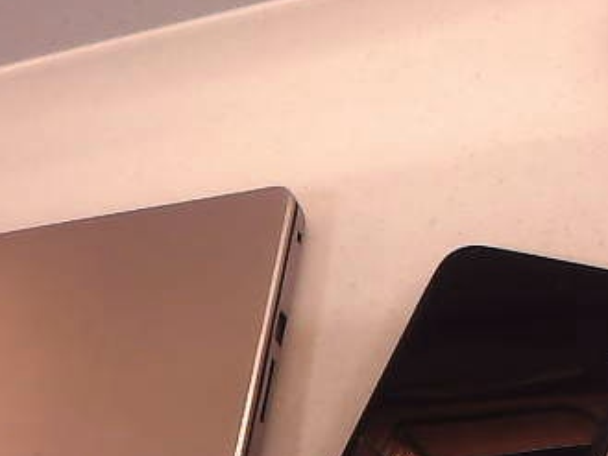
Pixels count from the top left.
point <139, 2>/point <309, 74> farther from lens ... point <139, 2>
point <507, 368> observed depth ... 0.267 m
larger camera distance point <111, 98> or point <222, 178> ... point <111, 98>
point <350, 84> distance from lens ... 0.413 m
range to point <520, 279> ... 0.286 m
